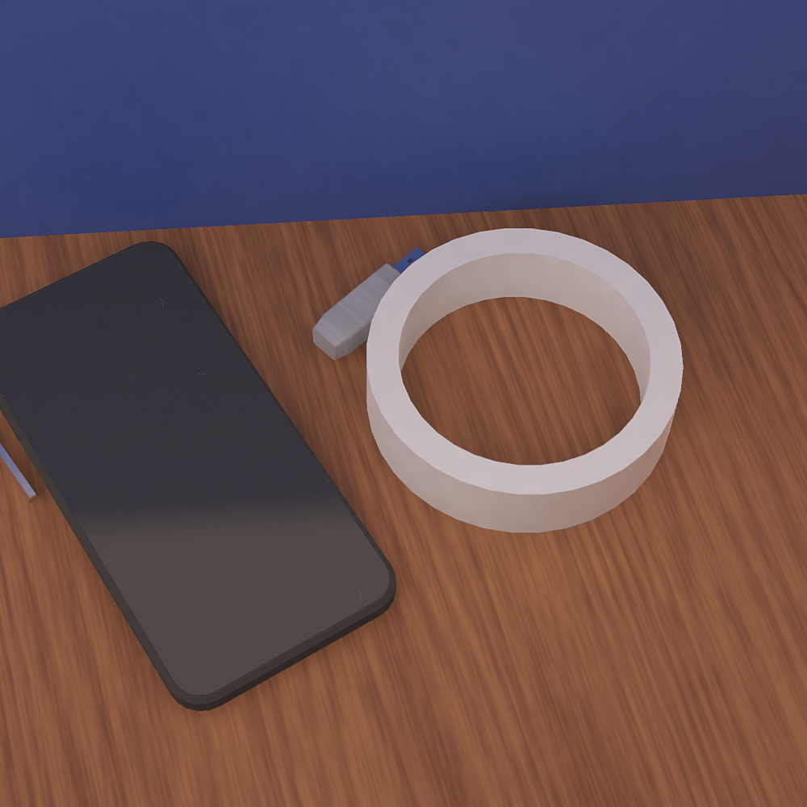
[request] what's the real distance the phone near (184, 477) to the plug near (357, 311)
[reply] Approx. 3.1in
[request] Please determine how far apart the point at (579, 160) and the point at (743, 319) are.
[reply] Approx. 2.9in
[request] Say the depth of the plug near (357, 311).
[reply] Approx. 22.7in
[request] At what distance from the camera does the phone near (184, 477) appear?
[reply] Approx. 21.6in
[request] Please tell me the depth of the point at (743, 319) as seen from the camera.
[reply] Approx. 23.2in
